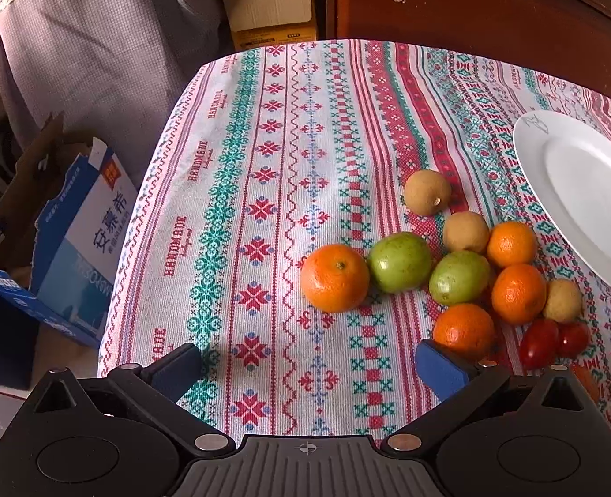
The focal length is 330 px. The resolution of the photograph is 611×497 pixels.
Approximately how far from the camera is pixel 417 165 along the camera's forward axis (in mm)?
216

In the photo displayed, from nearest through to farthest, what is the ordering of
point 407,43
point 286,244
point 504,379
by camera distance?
point 504,379 < point 286,244 < point 407,43

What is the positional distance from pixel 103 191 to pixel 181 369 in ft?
1.244

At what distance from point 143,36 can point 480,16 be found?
1.329 ft

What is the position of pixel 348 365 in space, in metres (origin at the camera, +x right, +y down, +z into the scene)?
(0.020, 0.055, 0.148)

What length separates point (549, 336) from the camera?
13.3cm

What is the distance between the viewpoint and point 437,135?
9.12 inches

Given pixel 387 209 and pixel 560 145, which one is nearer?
pixel 387 209

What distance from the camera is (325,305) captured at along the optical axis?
0.499ft

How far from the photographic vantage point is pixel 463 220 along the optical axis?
165 mm

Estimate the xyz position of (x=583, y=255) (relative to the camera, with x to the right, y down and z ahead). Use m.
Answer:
(0.181, 0.001, 0.158)

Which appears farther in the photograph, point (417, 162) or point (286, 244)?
point (417, 162)

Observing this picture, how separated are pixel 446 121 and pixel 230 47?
381 millimetres

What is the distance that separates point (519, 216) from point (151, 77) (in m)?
0.461

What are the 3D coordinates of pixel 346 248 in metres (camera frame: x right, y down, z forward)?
(0.019, 0.000, 0.157)

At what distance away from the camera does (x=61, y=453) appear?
4.3 cm

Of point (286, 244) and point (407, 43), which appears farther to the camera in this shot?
point (407, 43)

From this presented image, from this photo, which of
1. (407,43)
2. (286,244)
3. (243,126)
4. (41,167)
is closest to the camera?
(286,244)

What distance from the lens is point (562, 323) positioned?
0.452 feet

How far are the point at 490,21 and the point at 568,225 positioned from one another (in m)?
0.253

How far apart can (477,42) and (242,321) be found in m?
0.378

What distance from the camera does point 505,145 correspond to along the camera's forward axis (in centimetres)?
22.8

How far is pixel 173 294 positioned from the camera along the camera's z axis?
17.0 centimetres
